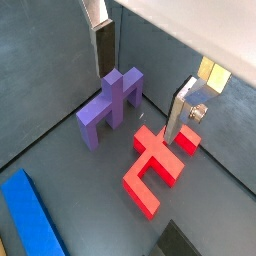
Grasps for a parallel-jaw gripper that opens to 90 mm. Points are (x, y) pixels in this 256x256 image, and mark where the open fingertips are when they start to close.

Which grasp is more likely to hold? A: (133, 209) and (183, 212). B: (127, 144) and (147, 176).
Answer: B

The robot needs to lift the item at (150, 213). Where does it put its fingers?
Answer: [[135, 160], [178, 188]]

